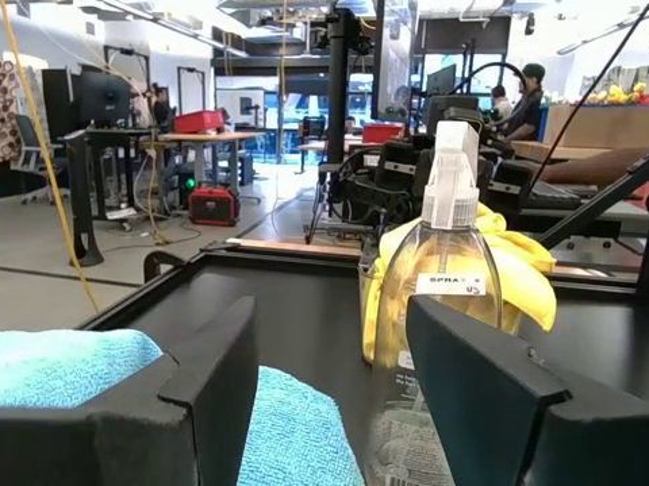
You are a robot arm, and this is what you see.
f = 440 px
depth reading for the surface at 158,199 (m): 4.99
the surface at 580,132 depth from viewpoint (m): 2.13
nearer the camera, the surface at 127,155 or the surface at 437,425: surface at 437,425
far object the surface at 203,141 vs the surface at 143,24: surface at 143,24
